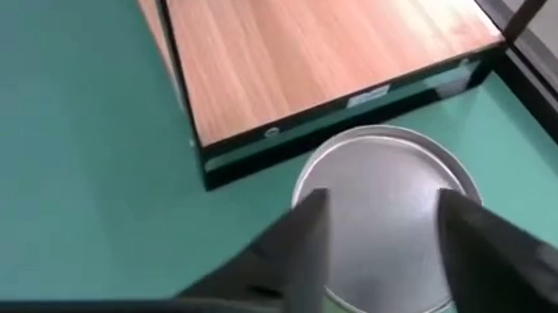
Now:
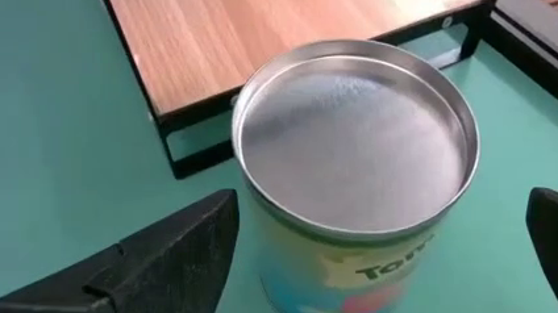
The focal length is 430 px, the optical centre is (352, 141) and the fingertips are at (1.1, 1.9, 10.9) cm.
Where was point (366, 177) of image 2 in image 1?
[386, 263]
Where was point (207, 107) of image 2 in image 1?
[243, 137]
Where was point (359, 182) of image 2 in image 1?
[380, 267]
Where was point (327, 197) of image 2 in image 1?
[355, 277]
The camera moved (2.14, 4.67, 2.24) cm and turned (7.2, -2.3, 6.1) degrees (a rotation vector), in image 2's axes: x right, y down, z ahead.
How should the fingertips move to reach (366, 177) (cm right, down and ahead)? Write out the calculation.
Match in image 1: (386, 263)
Lens distortion: small
With the camera's turn undone = (386, 263) rotated by (-7.2, 2.3, -6.1) degrees = (422, 319)
Parallax in y = 319 − 177 = 142 px
Pixels from centre = 319 − 141 = 178 px
Depth = (focal length × move down − pixels from centre × move ahead) ÷ parallax = (430 × 4.67 − 178 × 2.24) ÷ 142 = (2008.1 − 398.72) ÷ 142 = 1609.38 ÷ 142 = 11.3 cm
Right of the camera = (x − centre x) × depth ÷ focal length = (366 − 352) × 11.3 ÷ 430 = 0.4 cm
Down from the camera = (y − centre y) × depth ÷ focal length = (177 − 141) × 11.3 ÷ 430 = 0.9 cm
Offset = (right, down, depth) − fingertips = (0.4, 0.9, 11.3) − (1.1, 1.9, 10.9) = (-0.7, -1.0, 0.4) cm
Between the fingers? maybe
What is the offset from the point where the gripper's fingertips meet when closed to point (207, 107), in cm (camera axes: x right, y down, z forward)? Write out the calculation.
Match in image 1: (243, 137)
Lens distortion: small
With the camera's turn undone = (243, 137) rotated by (-7.2, 2.3, -6.1) degrees = (263, 202)
Parallax in y = 202 − 107 = 95 px
Pixels from centre = 202 − 141 = 61 px
Depth = (focal length × move down − pixels from centre × move ahead) ÷ parallax = (430 × 4.67 − 61 × 2.24) ÷ 95 = (2008.1 − 136.64) ÷ 95 = 1871.46 ÷ 95 = 19.7 cm
Right of the camera = (x − centre x) × depth ÷ focal length = (207 − 352) × 19.7 ÷ 430 = -6.6 cm
Down from the camera = (y − centre y) × depth ÷ focal length = (107 − 141) × 19.7 ÷ 430 = -1.6 cm
Offset = (right, down, depth) − fingertips = (-6.6, -1.6, 19.7) − (1.1, 1.9, 10.9) = (-7.7, -3.5, 8.8) cm
Between the fingers? no
